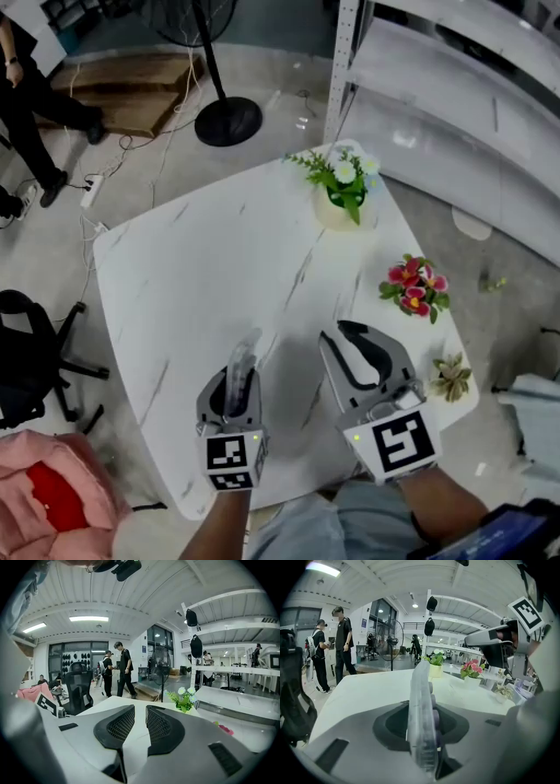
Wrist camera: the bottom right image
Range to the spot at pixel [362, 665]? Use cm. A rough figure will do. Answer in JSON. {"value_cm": 205}
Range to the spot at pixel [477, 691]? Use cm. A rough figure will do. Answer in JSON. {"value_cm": 29}
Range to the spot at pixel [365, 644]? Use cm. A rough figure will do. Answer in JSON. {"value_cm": 270}
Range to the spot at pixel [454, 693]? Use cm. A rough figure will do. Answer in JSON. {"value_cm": 27}
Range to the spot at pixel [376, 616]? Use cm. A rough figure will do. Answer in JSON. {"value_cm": 306}
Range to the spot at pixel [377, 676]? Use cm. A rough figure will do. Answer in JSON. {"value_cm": 37}
